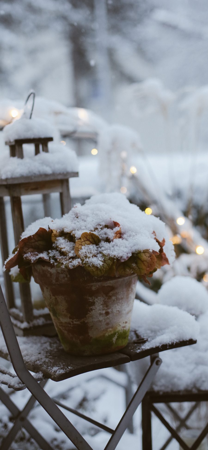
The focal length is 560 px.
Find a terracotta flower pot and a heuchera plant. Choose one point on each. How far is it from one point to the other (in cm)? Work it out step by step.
Terracotta flower pot: pixel (87, 308), depth ≈ 102.3 cm
Heuchera plant: pixel (83, 254), depth ≈ 97.9 cm
Difference across the image ≈ 10.2 cm
Depth difference = 102.3 - 97.9 = 4.4 cm
Distance = √(difference across the image² + depth difference²) = √(10.2² + 4.4²) = 11.1 cm
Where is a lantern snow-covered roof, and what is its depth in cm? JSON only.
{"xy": [28, 129], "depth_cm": 121.0}
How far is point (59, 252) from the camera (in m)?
1.02
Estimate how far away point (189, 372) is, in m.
1.23
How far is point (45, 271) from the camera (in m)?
1.03
